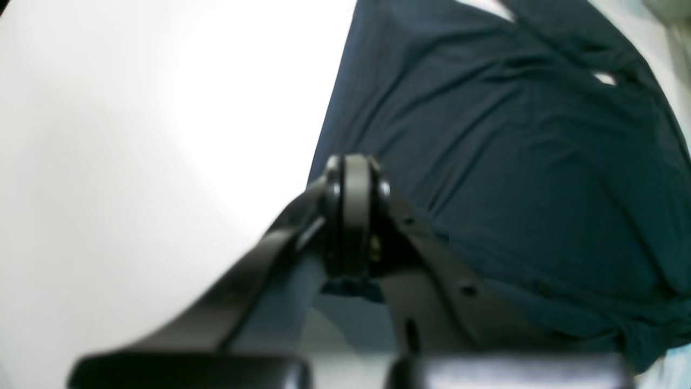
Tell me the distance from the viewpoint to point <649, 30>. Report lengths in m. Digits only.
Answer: 0.480
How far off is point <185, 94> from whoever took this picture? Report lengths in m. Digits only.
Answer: 0.246
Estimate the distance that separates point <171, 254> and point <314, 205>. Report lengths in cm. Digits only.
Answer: 18.5
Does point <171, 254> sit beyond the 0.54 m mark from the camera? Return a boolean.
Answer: false
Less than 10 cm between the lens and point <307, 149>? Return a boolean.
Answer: false
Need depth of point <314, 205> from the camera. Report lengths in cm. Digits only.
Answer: 9.5
